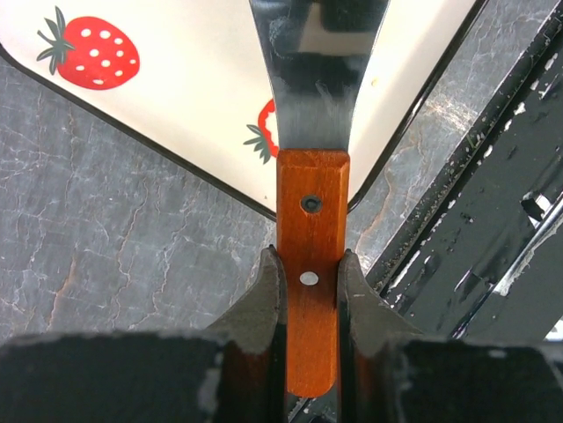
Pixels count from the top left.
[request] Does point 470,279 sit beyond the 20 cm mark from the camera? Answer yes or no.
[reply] yes
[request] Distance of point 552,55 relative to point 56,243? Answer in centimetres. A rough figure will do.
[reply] 36 cm
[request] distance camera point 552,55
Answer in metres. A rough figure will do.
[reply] 0.22 m
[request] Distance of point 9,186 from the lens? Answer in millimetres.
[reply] 286 mm
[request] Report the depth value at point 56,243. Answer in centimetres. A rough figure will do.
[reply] 29 cm
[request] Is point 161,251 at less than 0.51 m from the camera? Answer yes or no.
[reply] yes
